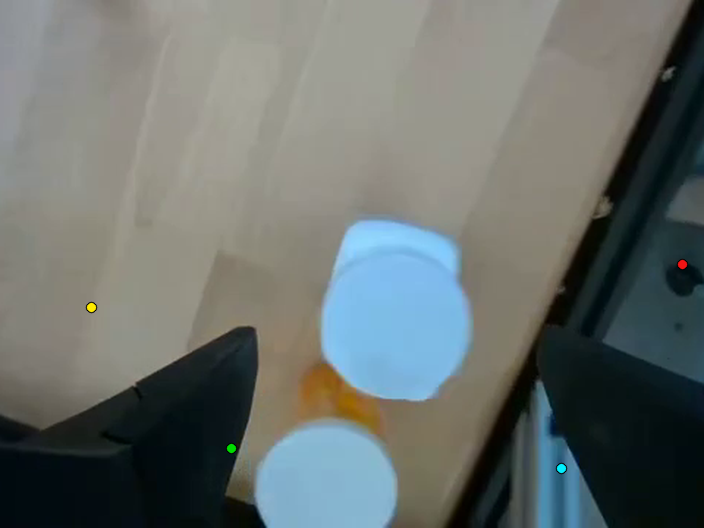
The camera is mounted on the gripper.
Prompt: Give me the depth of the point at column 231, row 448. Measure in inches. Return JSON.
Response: {"value_in": 3.6}

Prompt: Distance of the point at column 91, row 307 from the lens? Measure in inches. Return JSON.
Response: {"value_in": 8.2}

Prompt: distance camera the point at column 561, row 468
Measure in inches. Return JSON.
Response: {"value_in": 7.7}

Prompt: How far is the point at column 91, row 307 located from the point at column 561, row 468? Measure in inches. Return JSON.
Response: {"value_in": 8.4}

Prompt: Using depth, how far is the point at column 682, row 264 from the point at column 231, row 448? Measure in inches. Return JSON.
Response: {"value_in": 47.3}

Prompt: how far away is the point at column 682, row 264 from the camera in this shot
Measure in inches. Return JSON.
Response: {"value_in": 40.6}

